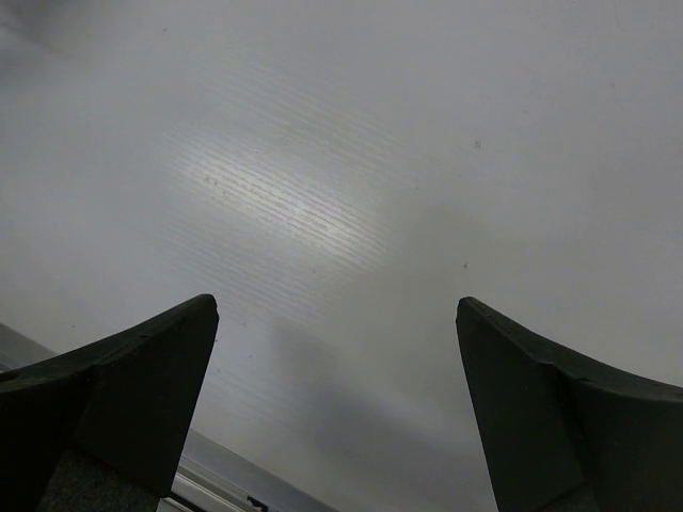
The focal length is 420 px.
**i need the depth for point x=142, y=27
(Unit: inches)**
I'd estimate 9.3 in.

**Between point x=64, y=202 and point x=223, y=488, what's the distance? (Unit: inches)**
It comes to 6.9 in.

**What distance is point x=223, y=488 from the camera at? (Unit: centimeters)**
Estimated at 20.8 cm.

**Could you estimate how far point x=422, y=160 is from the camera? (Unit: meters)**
Point x=422, y=160 sits about 0.214 m away.

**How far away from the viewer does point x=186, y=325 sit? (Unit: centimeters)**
It's about 12.3 cm away.

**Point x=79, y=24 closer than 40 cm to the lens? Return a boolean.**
True

